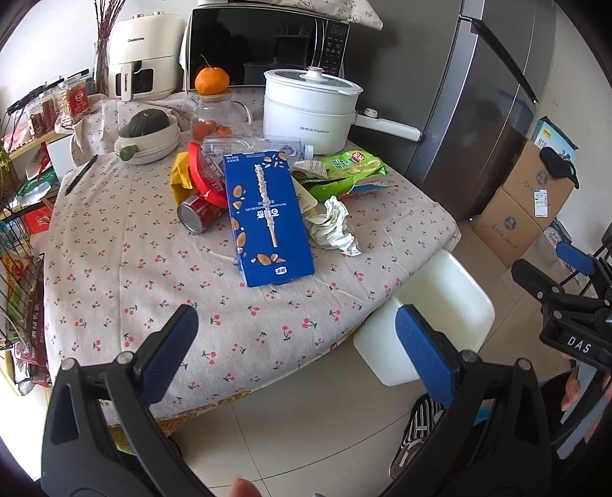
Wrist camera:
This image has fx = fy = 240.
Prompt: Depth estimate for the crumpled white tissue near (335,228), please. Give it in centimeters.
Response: Estimated at 32.6 cm.

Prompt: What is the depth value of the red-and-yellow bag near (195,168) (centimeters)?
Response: The camera is 28.2 cm from the red-and-yellow bag near (195,168).

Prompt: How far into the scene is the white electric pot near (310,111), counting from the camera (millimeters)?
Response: Roughly 437 mm.

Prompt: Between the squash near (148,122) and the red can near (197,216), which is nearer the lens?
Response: Looks like the red can.

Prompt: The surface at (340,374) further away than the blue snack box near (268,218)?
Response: Yes.

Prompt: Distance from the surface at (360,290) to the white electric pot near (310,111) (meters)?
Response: About 0.366 m, straight-line.

